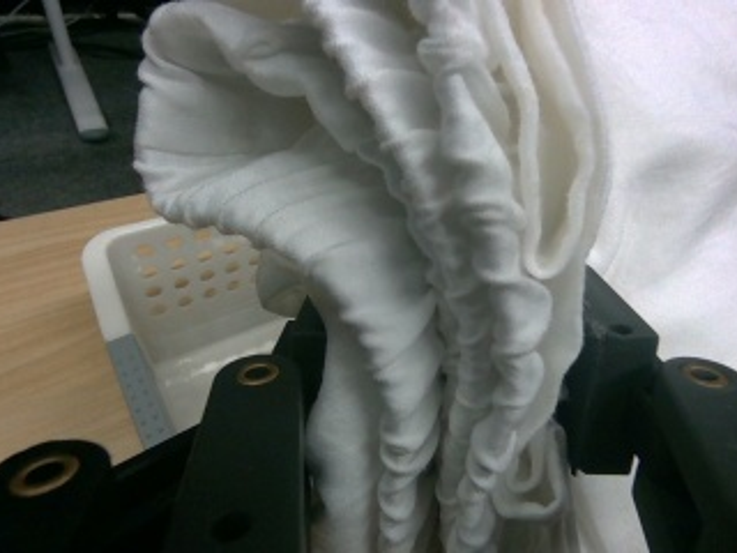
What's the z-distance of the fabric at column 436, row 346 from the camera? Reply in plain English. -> Measured from the camera, the fabric at column 436, row 346 is 3.1 in away.
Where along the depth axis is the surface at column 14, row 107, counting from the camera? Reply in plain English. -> The distance from the camera to the surface at column 14, row 107 is 58.5 in.
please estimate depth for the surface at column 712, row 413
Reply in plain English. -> The surface at column 712, row 413 appears at a camera distance of 2.3 in.
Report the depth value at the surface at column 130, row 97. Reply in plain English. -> The range from the camera to the surface at column 130, row 97 is 62.9 in.
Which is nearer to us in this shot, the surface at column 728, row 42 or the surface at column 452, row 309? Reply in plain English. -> Of the surface at column 728, row 42 and the surface at column 452, row 309, the one in front from the camera's view is the surface at column 452, row 309.
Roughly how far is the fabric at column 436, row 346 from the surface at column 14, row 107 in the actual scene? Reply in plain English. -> The straight-line distance between the fabric at column 436, row 346 and the surface at column 14, row 107 is 70.9 in.
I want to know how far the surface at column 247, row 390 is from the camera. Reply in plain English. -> The range from the camera to the surface at column 247, row 390 is 2.7 in.
